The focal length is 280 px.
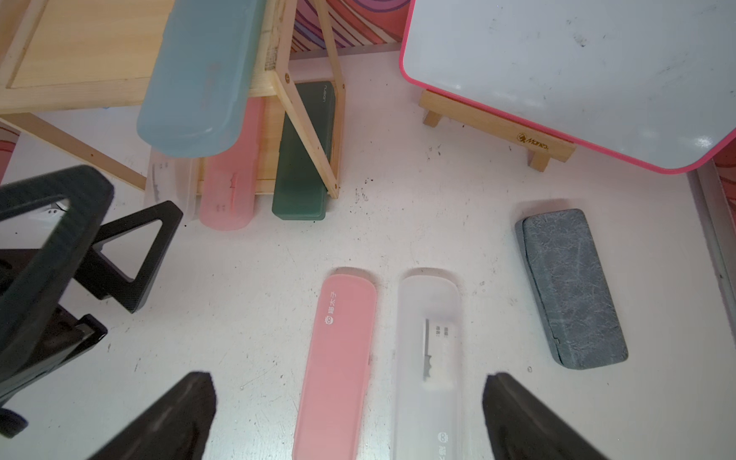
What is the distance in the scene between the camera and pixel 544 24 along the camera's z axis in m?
0.303

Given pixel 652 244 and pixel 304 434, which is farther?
pixel 652 244

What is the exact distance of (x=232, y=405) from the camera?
0.355 metres

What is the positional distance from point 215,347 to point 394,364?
24.3 centimetres

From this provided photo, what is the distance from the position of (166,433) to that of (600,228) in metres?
0.461

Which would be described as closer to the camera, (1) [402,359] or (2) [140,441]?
(2) [140,441]

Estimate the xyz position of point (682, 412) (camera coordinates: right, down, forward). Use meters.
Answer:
(0.328, 0.177, 0.314)

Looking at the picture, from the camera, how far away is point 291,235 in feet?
1.348

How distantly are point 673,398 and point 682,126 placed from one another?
264 mm

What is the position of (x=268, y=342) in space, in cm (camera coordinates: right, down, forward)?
(-13.5, 14.0, 37.3)

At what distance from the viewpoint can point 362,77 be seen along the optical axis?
475 millimetres

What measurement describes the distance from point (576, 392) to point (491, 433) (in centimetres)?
32.9

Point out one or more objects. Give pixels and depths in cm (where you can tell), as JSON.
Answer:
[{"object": "pink shelf case", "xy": [230, 185], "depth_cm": 39.6}, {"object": "whitish shelf case", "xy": [172, 181], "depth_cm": 41.1}, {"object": "dark green case", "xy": [306, 160]}, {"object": "grey block", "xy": [572, 287], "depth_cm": 32.7}]

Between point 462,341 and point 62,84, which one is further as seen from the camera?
point 462,341

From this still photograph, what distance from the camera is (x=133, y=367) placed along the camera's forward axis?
14.93 inches

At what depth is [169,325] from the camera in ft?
1.280

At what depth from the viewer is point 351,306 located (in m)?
0.362

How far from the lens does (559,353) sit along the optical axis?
32.3cm
